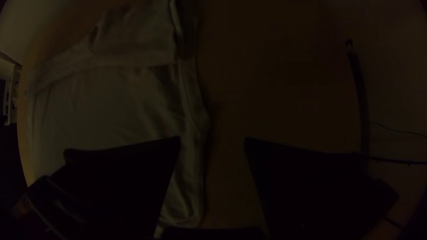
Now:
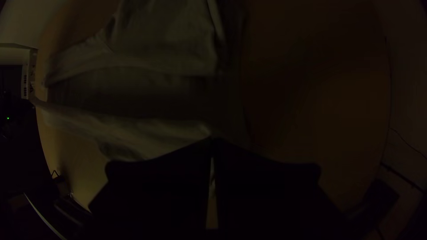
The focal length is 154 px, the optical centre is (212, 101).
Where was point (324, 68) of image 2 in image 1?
[274, 55]
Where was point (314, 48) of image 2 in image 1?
[262, 40]
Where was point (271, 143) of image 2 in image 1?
[234, 125]
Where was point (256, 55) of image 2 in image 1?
[211, 51]
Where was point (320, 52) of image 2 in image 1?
[268, 43]
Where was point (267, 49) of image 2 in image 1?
[220, 45]
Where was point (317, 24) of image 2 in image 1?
[264, 23]
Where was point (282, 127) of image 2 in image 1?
[241, 108]
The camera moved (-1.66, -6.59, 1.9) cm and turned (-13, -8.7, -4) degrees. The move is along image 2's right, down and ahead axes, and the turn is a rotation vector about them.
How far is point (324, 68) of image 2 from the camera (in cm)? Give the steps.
Same point in image 1: (274, 55)
Lens distortion: too large to triangulate
Estimated depth ≈ 16.3 cm
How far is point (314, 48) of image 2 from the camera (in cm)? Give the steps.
Same point in image 1: (262, 40)
Lens distortion: too large to triangulate
Estimated depth ≈ 16.3 cm
